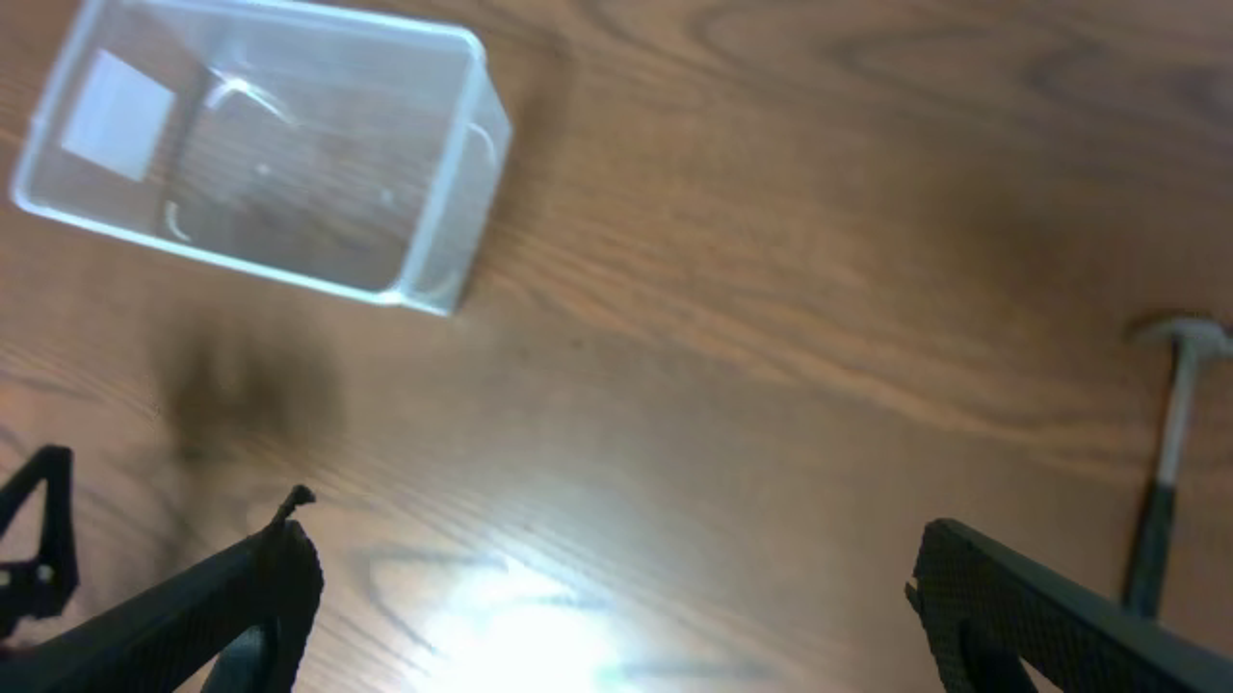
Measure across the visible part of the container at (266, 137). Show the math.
Physical span ≈ 31.7 cm
Edges: (50, 74), (497, 185)
Span in the image = √((497 − 50)² + (185 − 74)²) = 461 px
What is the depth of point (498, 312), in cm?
46.5
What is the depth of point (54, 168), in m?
0.439
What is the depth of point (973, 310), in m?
0.410
